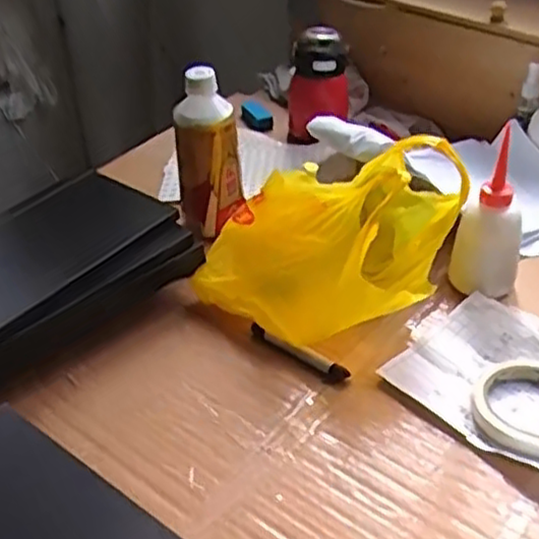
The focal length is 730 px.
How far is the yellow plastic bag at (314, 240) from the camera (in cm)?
66.6
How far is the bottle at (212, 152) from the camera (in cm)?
78.7
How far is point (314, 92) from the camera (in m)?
0.928
